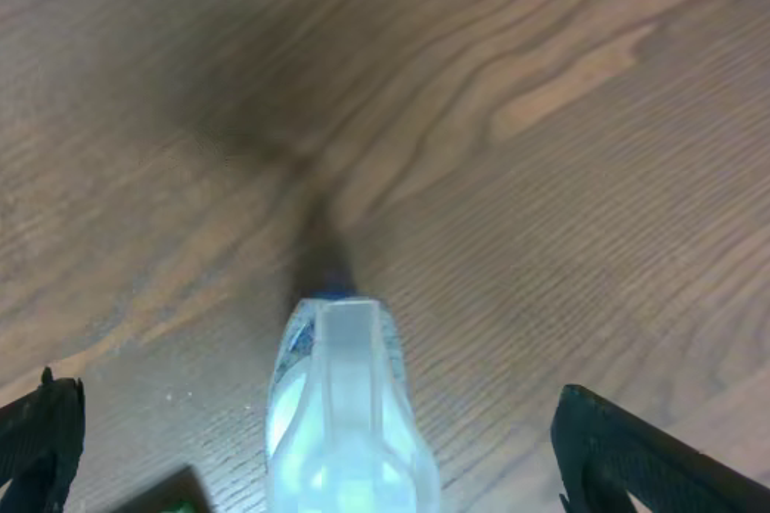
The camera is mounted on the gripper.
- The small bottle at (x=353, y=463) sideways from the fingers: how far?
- right 0.007 m
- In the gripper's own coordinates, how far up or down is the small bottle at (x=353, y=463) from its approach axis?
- down 0.004 m
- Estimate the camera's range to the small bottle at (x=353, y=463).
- 0.090 m
